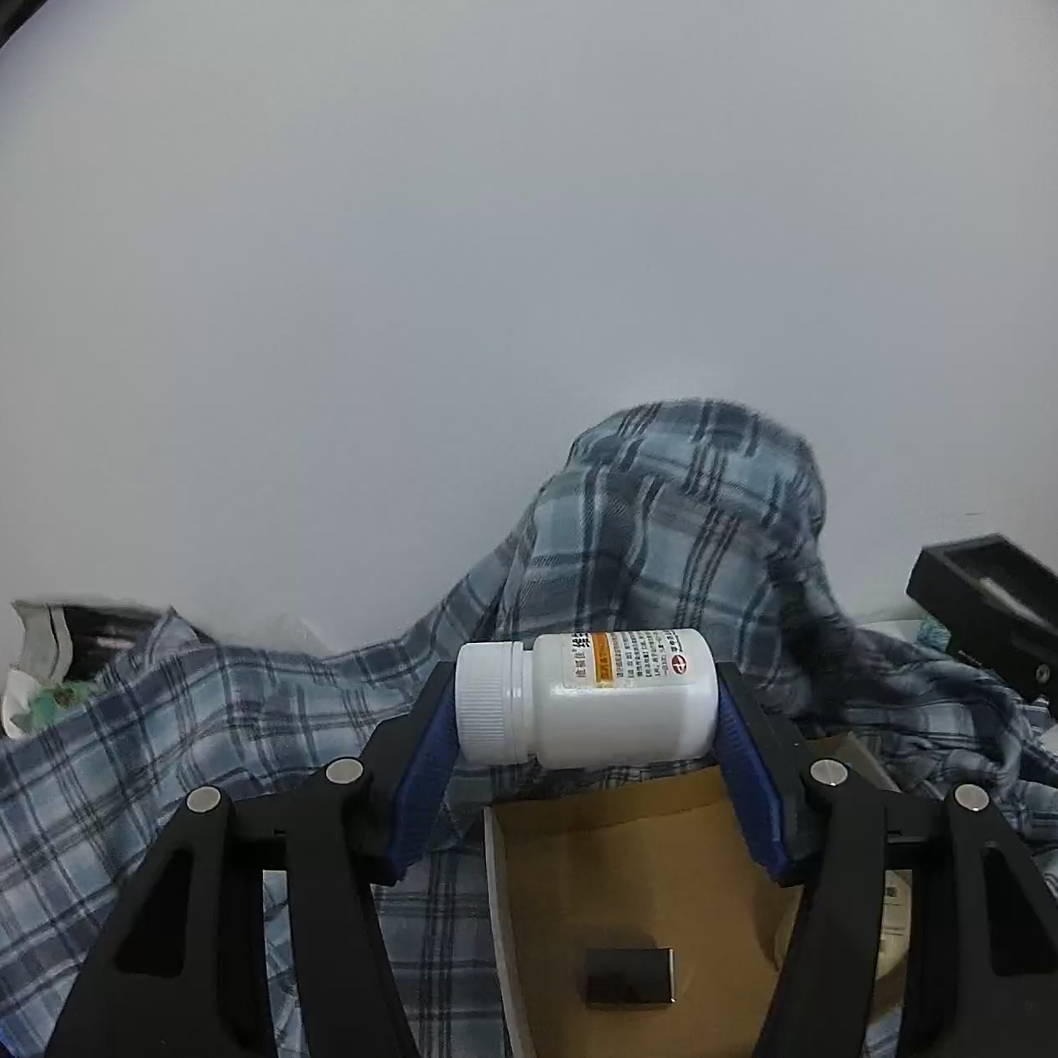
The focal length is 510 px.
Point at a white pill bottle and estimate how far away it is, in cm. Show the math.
Pixel: (579, 699)
Edge pixels: (456, 704), (717, 695)
Apparent span = sqrt((717 - 456)**2 + (704 - 695)**2) = 261 px
True span ~ 5.6 cm
Distance = focal length * true span / apparent span = 510 * 5.6 / 261 = 10.9 cm
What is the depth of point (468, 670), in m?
0.11
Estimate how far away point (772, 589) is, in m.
0.25
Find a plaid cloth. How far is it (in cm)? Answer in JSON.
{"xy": [680, 513], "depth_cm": 23.3}
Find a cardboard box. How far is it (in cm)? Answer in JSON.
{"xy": [635, 865], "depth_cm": 25.4}
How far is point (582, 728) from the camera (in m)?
0.10
